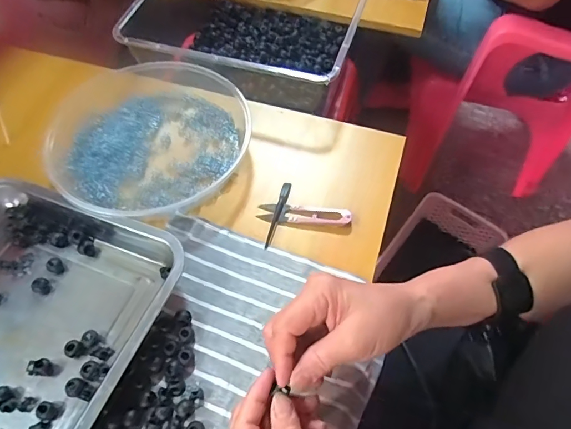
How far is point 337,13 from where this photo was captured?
2.406ft

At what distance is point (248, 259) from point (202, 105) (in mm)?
229

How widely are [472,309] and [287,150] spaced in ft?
0.919

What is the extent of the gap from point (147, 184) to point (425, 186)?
97.7 cm

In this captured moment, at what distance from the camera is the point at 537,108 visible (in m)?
0.880

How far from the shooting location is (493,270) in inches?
13.79

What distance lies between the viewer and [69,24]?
0.731 meters

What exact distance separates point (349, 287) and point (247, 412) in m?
0.118

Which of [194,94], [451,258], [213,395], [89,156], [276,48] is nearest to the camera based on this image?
[213,395]

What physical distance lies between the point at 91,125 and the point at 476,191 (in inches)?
42.85

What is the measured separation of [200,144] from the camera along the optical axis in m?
0.519

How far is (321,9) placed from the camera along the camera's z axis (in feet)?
2.395

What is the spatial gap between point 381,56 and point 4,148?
2.914 feet

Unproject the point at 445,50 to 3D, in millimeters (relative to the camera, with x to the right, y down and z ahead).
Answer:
(320, -327, 827)

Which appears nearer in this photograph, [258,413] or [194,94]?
[258,413]

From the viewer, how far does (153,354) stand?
384 millimetres

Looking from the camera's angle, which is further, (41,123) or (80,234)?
(41,123)

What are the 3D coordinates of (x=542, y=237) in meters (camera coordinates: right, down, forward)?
(0.233, 0.020, 0.372)

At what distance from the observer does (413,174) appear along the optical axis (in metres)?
1.266

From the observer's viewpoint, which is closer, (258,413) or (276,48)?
(258,413)

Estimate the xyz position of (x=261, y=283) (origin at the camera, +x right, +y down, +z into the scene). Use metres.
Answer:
(-0.025, 0.070, 0.427)

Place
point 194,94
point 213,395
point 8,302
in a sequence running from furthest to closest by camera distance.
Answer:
point 194,94 > point 8,302 > point 213,395

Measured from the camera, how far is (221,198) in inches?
18.90
